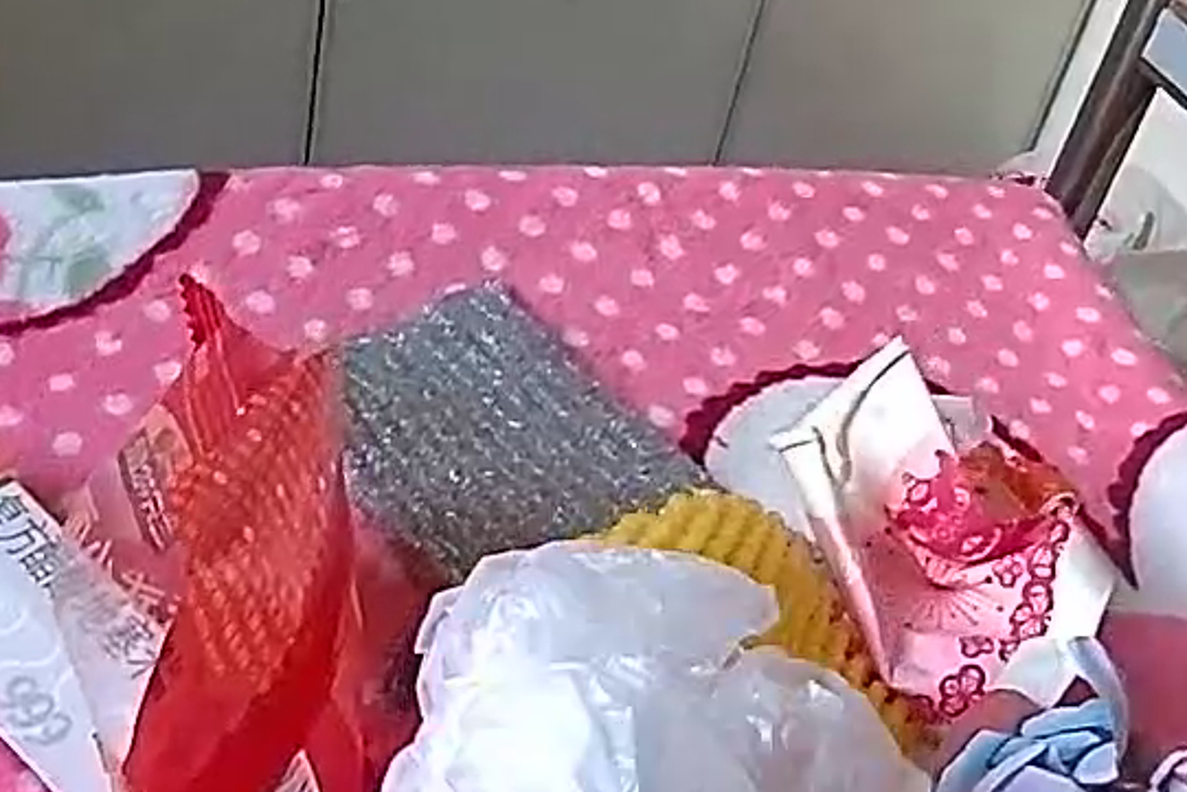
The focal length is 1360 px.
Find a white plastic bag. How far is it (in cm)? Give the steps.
Position in the image: (591, 687)
Endpoints: (388, 768), (890, 738)
Apparent size = sqrt((890 - 388)^2 + (768 - 738)^2) = 503 px
Actual size: about 5.6 cm
Distance = focal length * actual size / apparent size = 1360 * 5.6 / 503 = 15.1 cm
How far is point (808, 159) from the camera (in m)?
1.319
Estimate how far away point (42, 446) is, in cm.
30.5
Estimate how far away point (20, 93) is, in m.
0.973
